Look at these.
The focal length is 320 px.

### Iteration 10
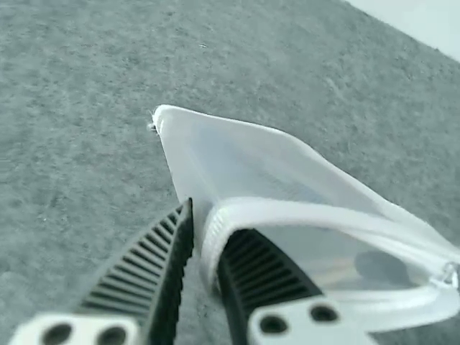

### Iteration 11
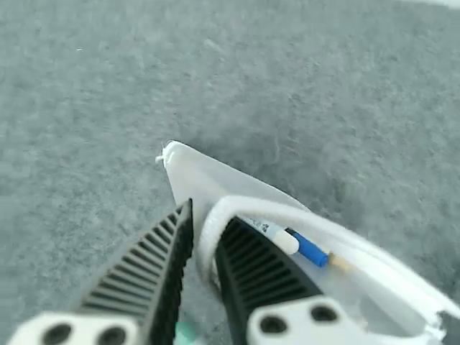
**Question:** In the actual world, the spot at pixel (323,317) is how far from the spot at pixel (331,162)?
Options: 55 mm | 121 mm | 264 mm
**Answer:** 264 mm

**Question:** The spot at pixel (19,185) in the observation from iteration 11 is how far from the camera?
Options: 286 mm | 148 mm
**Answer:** 286 mm

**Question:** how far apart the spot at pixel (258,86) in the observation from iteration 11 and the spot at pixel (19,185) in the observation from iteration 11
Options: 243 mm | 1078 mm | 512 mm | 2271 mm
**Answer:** 243 mm

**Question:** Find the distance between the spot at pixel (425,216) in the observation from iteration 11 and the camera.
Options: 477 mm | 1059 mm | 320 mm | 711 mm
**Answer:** 320 mm

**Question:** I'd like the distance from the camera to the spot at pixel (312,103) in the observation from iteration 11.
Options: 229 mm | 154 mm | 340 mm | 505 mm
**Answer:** 340 mm

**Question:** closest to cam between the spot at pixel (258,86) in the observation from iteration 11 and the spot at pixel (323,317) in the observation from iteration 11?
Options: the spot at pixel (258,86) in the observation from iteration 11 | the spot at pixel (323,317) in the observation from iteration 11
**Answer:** the spot at pixel (323,317) in the observation from iteration 11

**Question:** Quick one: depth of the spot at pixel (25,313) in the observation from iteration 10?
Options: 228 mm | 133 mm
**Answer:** 228 mm

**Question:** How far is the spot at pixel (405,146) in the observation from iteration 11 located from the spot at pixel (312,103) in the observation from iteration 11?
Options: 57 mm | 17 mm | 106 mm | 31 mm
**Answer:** 106 mm

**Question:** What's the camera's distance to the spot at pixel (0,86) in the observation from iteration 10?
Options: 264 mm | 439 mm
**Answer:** 264 mm

